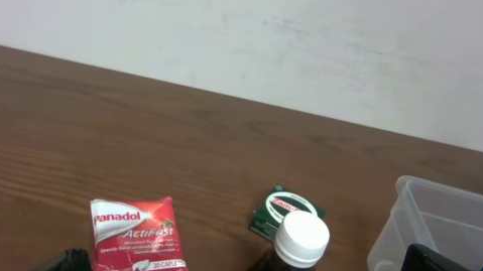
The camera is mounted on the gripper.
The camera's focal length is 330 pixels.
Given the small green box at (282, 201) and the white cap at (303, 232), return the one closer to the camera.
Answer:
Going with the white cap.
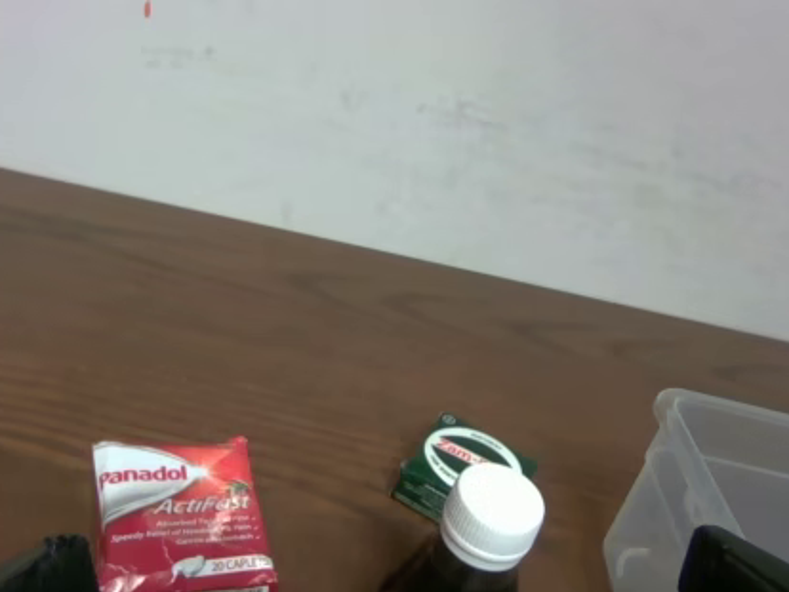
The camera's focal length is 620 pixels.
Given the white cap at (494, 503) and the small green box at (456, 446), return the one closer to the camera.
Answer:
Going with the white cap.
